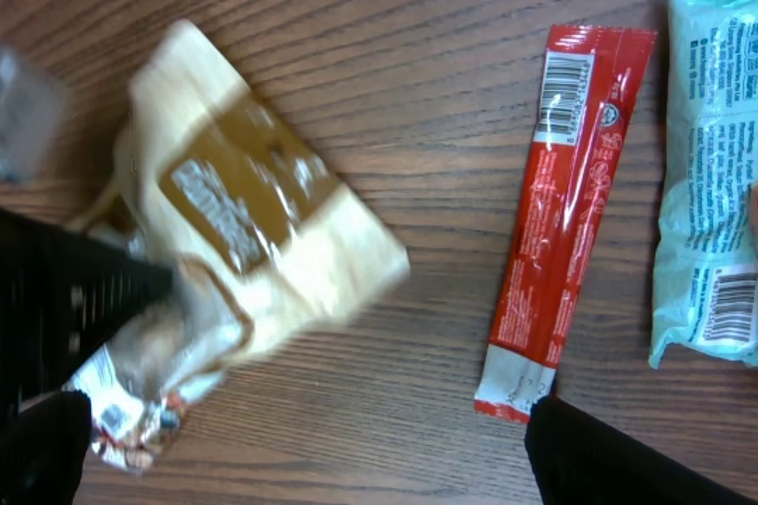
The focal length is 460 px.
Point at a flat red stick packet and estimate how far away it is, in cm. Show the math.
Location: (562, 211)
Endpoints: (497, 417), (604, 27)
Size in the image = √((604 − 497)² + (417 − 27)²) = 404 px
Physical size ≈ 15.4 cm
Depth = focal length × physical size ÷ size in the image = 460 × 15.4 ÷ 404 = 17.5 cm
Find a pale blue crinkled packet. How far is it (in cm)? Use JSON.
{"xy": [710, 183], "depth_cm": 14.0}
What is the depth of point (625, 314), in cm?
17.6
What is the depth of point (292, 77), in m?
0.214
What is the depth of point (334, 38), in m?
0.203
